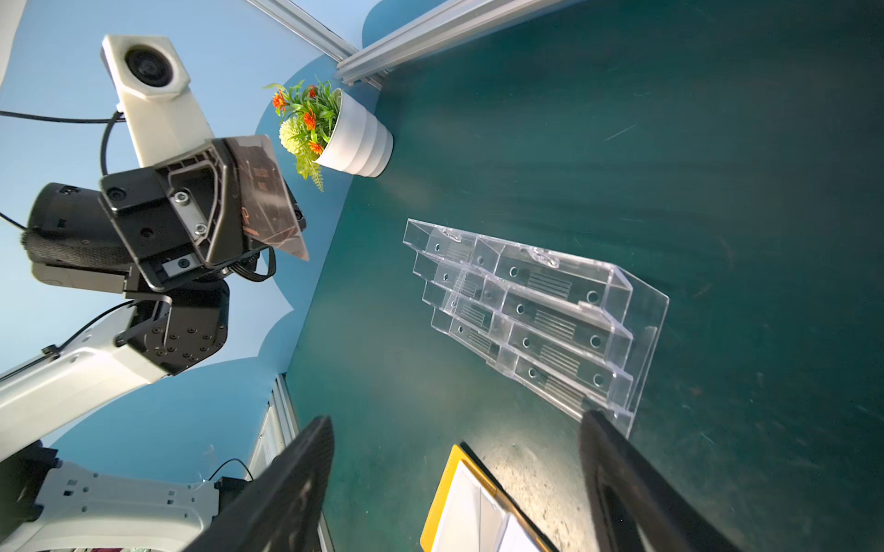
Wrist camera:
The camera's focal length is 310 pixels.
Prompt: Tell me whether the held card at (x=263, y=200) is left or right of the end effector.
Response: left

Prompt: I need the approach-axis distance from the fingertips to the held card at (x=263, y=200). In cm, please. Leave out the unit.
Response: 9.4

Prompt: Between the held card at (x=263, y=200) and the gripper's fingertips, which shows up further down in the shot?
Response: the gripper's fingertips

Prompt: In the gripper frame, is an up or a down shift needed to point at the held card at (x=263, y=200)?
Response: up

